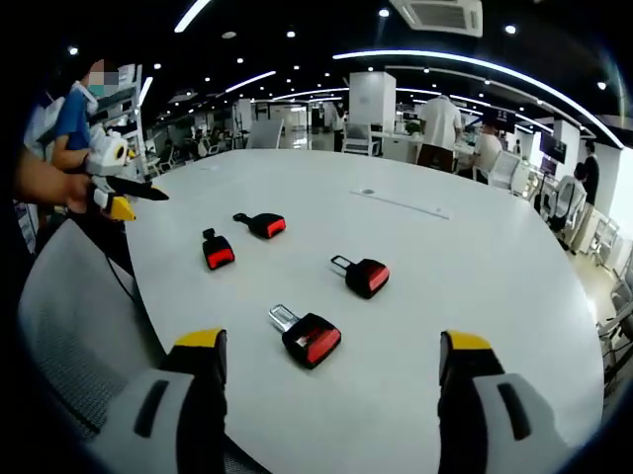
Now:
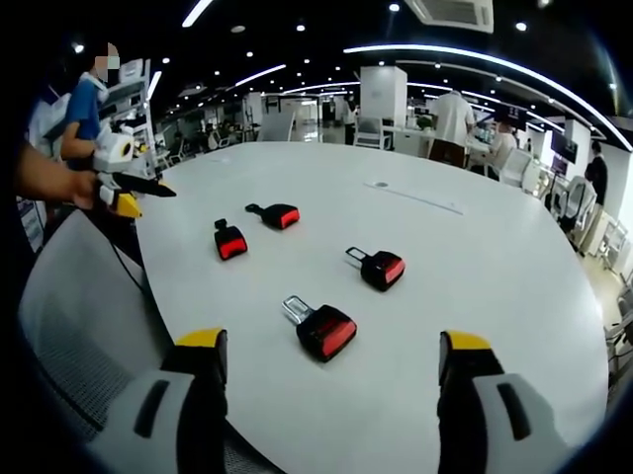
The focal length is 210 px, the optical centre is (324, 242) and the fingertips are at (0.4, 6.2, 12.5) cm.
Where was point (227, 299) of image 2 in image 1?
[216, 308]
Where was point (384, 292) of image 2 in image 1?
[368, 300]
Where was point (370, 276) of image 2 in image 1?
[354, 283]
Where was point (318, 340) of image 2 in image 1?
[304, 348]
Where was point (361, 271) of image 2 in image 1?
[346, 279]
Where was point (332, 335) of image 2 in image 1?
[317, 342]
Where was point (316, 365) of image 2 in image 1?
[303, 372]
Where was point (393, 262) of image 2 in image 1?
[377, 269]
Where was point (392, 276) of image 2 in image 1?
[376, 283]
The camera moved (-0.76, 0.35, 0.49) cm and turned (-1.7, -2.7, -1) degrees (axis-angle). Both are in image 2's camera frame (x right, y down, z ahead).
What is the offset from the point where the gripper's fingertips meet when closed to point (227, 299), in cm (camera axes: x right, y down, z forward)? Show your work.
Same point in image 1: (216, 308)
Lens distortion: too large to triangulate
Depth ~ 25.4 cm
Right of the camera ~ -13.0 cm
Down from the camera ~ 7.7 cm
From the fingertips = (right, down, depth) - fingertips = (-13.0, 7.7, 25.4) - (0.4, 6.2, 12.5) = (-13.4, 1.5, 12.9) cm
Would closing now pinch that exact spot? no
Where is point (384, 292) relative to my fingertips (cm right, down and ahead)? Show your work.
Same point in image 1: (368, 300)
Lens distortion: small
Corrected for the turn = (368, 300) rotated by (1.7, 2.7, 1) degrees = (377, 295)
Parallax in x = 377 - 384 = -7 px, too small to triangulate
Depth ~ 26.1 cm
Right of the camera ~ 7.8 cm
Down from the camera ~ 6.5 cm
From the fingertips = (right, down, depth) - fingertips = (7.8, 6.5, 26.1) - (0.4, 6.2, 12.5) = (7.4, 0.3, 13.6) cm
Would closing now pinch that exact spot? no
